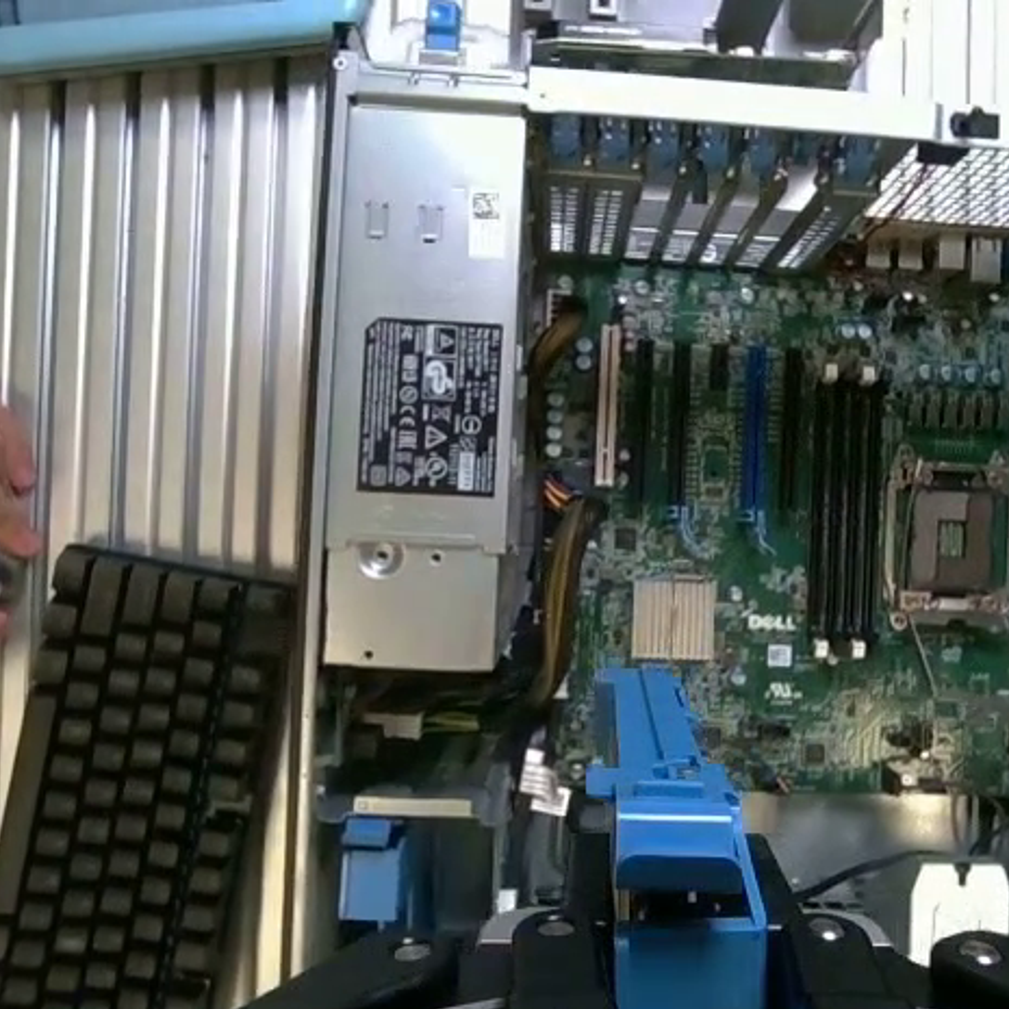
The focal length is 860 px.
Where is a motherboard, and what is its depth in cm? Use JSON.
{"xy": [845, 500], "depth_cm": 47.6}
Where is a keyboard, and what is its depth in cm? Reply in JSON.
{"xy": [124, 801], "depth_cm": 44.0}
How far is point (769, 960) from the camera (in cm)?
10.2
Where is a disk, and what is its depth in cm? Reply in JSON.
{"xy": [667, 816], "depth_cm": 11.2}
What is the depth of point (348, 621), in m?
0.316
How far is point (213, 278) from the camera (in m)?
0.478
